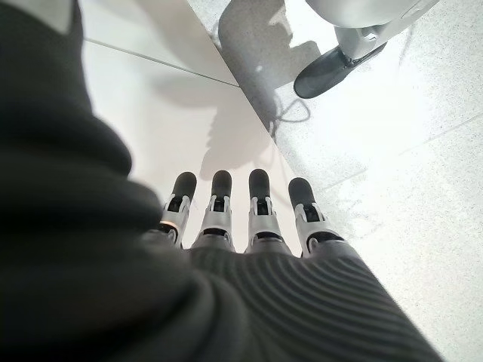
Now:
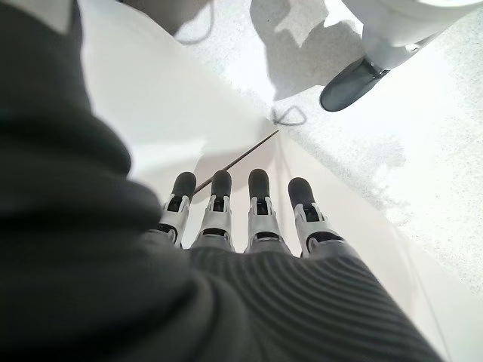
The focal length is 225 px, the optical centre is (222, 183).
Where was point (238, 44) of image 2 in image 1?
out of view
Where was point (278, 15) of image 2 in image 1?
out of view
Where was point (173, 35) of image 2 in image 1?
out of view
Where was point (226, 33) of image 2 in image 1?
out of view
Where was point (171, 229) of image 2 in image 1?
on the gripper
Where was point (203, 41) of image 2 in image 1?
out of view
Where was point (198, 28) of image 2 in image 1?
out of view
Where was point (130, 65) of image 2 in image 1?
out of view
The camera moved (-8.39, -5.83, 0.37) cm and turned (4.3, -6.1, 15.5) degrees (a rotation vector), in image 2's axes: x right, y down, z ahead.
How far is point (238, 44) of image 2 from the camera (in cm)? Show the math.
In image 1: out of view, so can't triangulate
Depth ~ 50.9 cm
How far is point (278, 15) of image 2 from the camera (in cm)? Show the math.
In image 1: out of view, so can't triangulate
Depth ~ 46.9 cm
